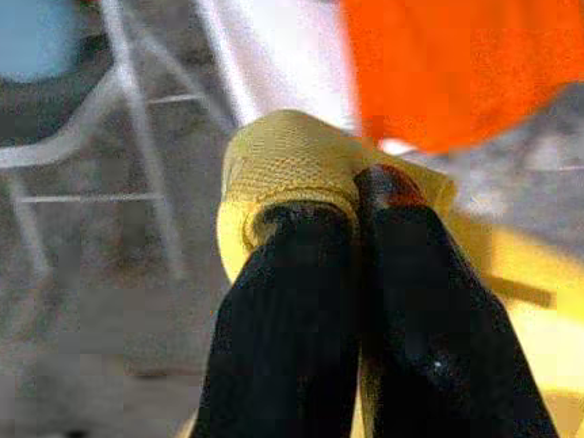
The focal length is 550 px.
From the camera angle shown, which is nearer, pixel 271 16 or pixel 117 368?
pixel 271 16

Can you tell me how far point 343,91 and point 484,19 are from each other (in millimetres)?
222

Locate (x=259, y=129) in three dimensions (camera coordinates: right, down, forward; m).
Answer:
(-0.006, -0.017, 0.101)

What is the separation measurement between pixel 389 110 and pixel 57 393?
2.657ft

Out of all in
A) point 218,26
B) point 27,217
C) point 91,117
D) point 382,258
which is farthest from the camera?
point 27,217

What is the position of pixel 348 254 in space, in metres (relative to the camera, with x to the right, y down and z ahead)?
(0.007, 0.004, 0.070)

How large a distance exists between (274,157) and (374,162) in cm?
1.7

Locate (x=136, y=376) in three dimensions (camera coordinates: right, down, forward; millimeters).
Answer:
(-282, 282, 1014)

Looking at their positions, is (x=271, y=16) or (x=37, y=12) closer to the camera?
(x=271, y=16)

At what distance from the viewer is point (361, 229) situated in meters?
0.08

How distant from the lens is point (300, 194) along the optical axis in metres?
0.08

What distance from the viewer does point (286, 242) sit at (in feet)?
0.22

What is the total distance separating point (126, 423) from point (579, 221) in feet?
2.74

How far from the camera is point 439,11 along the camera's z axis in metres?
0.67

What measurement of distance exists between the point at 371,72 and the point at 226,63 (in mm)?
211

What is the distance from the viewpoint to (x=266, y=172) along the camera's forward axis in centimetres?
8.7

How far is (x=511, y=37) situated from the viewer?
29.34 inches

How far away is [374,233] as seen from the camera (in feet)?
0.23

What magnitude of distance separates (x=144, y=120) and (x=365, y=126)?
1.503ft

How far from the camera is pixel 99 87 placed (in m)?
0.94

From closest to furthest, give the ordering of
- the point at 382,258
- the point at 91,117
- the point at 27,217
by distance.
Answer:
the point at 382,258 < the point at 91,117 < the point at 27,217

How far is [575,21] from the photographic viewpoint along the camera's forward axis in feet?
2.51

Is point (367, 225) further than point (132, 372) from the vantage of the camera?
No
